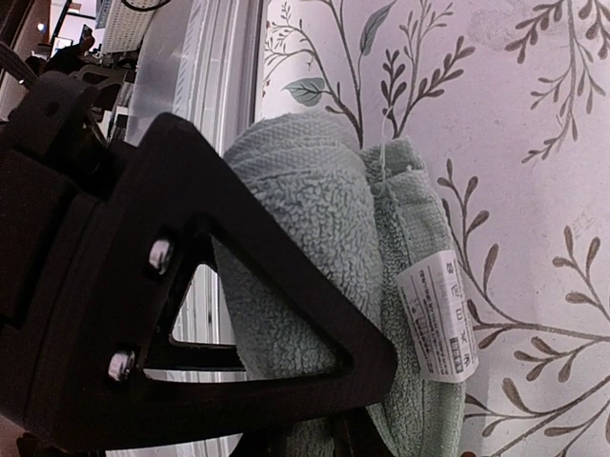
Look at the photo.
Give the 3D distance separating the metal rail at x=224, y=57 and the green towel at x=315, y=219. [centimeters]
20.7
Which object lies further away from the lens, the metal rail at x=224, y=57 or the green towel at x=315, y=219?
metal rail
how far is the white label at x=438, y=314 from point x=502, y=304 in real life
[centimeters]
1.9
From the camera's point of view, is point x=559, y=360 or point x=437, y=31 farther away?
point x=437, y=31
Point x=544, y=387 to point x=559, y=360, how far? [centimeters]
0.8
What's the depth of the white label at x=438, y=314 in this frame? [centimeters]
8.1
